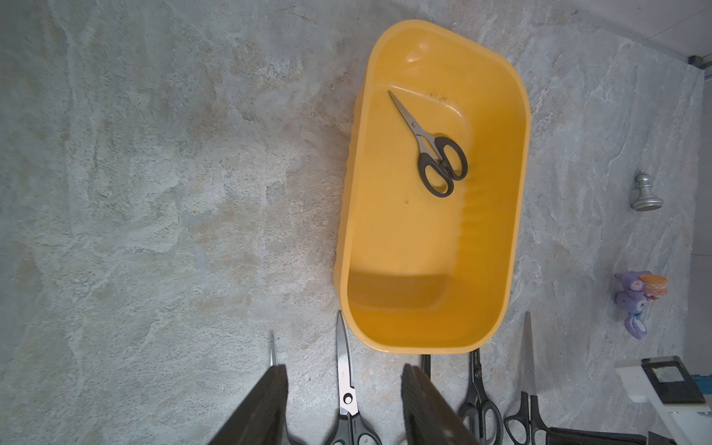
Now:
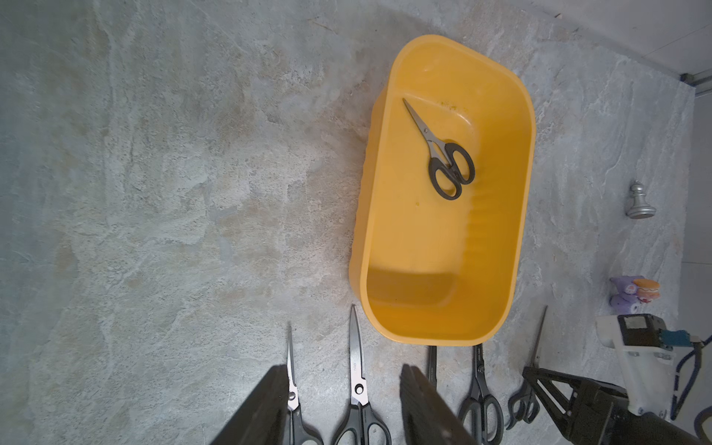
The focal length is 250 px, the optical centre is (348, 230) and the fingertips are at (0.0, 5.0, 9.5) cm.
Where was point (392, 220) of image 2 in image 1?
[379, 220]
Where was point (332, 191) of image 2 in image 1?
[315, 192]
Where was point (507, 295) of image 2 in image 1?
[502, 298]
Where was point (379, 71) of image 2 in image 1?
[362, 62]
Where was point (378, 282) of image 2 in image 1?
[365, 286]
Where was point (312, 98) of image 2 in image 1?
[290, 93]
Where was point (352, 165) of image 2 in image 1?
[336, 163]
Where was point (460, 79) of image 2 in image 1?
[448, 68]
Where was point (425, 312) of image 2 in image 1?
[416, 316]
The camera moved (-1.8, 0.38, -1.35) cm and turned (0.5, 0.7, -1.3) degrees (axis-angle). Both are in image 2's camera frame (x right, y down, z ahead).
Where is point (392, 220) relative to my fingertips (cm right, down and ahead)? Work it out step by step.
Same point in image 1: (379, 220)
Lens distortion: small
Without the rotation = (379, 220) rotated by (-0.5, -0.7, 1.3) degrees = (376, 223)
Parallax in x = 376 - 392 = -16 px
Pixels from centre = 376 - 348 = 28 px
Depth = (focal length * move right - pixels from centre * move ahead) / parallax = (250 * (-1.8) - 28 * (-1.35)) / (-16) = (-450 - (-37.8)) / (-16) = -412.2 / (-16) = 25.8 cm
Right of the camera = (x - centre x) * depth / focal length = (392 - 348) * 25.8 / 250 = 4.5 cm
Down from the camera = (y - centre y) * depth / focal length = (220 - 230) * 25.8 / 250 = -1.0 cm
Offset = (right, down, depth) - fingertips = (4.5, -1.0, 25.8) - (0.0, 5.0, 9.5) = (4.5, -6.0, 16.3) cm
If I closed now, would that point be between the fingertips? no
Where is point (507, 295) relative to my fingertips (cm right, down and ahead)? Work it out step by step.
Same point in image 1: (502, 298)
Lens distortion: small
Without the rotation = (502, 298) rotated by (-0.5, -0.7, 1.3) degrees = (497, 303)
Parallax in x = 497 - 507 = -10 px
Pixels from centre = 497 - 348 = 149 px
Depth = (focal length * move right - pixels from centre * move ahead) / parallax = (250 * (-1.8) - 149 * (-1.35)) / (-10) = (-450 - (-201.15)) / (-10) = -248.85 / (-10) = 24.9 cm
Right of the camera: about 15.9 cm
Down from the camera: about 6.0 cm
Offset = (right, down, depth) - fingertips = (15.9, 6.0, 24.9) - (0.0, 5.0, 9.5) = (15.9, 1.0, 15.4) cm
If I closed now, would that point be between the fingertips? no
